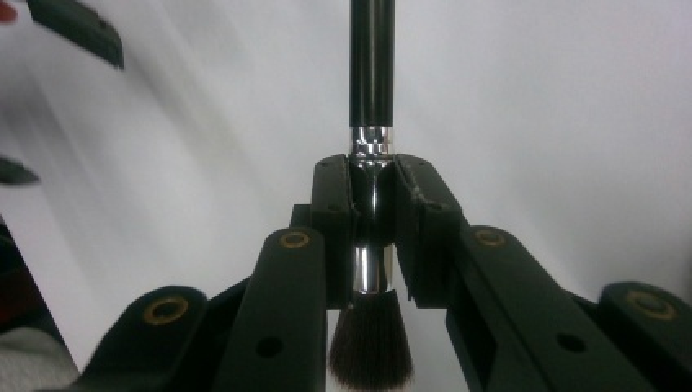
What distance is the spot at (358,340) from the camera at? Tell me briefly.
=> About 3.5 in.
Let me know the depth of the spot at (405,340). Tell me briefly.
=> Approximately 3.7 in.
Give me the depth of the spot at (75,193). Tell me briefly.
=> The depth is 9.1 in.
